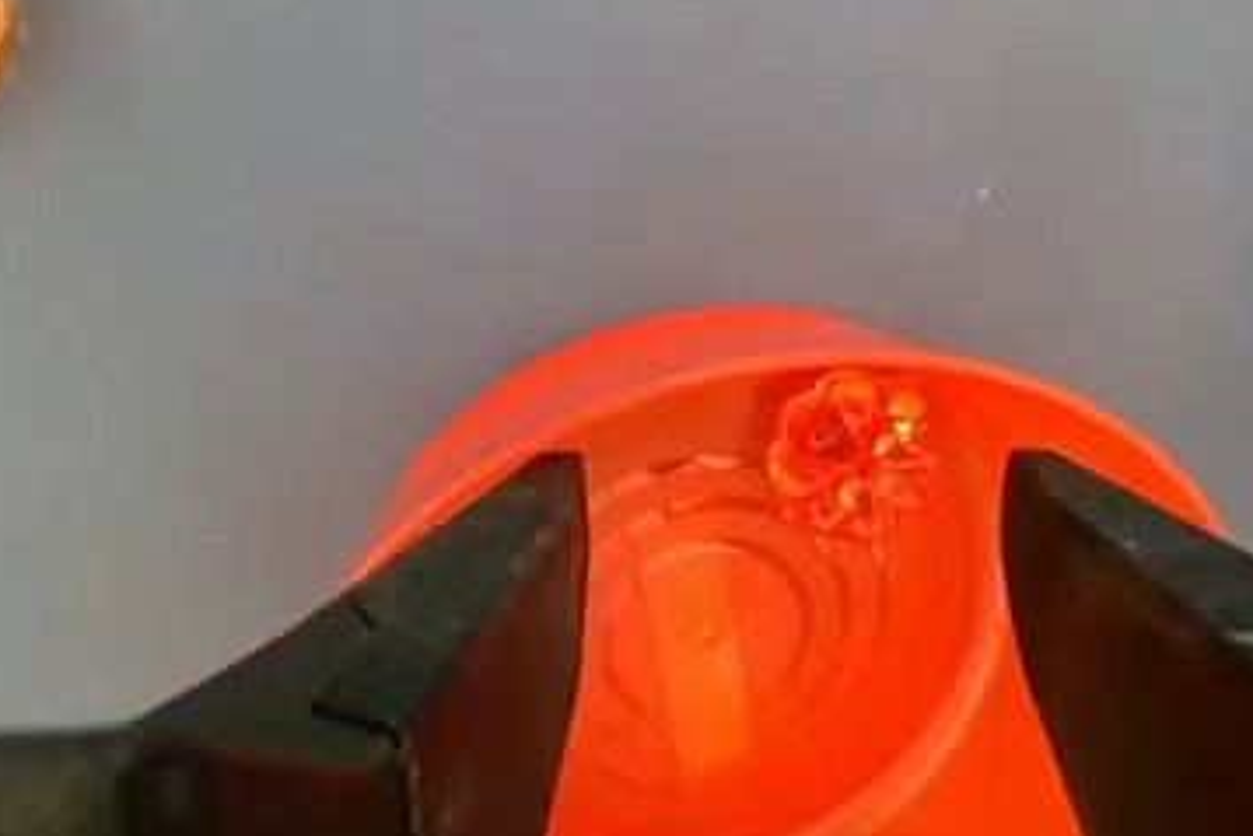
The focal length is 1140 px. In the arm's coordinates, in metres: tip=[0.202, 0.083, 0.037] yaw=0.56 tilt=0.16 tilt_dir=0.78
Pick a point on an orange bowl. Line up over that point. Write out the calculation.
Orange bowl: pixel (810, 788)
Where the gripper would land: (726, 365)
Gap right in the picture: about 0.015 m
Gap up in the picture: about -0.071 m
Picture right, in the arm's axes = (cos(yaw), sin(yaw)) = (cos(0.56), sin(0.56)) = (0.847, 0.531)
Picture up, in the arm's axes = (-sin(yaw), cos(yaw)) = (-0.531, 0.847)
Move = gap right * picture right + gap up * picture up = 0.015 * (0.847, 0.531) + (-0.071) * (-0.531, 0.847) = (0.050, -0.052) m
New position = tip + move = (0.202, 0.083) + (0.050, -0.052) = (0.252, 0.031) m
Length of the move = sqrt(0.050^2 + (-0.052)^2) = 0.072 m
Lined up already (within 0.02 m)? 0.072 >= 0.02, so no
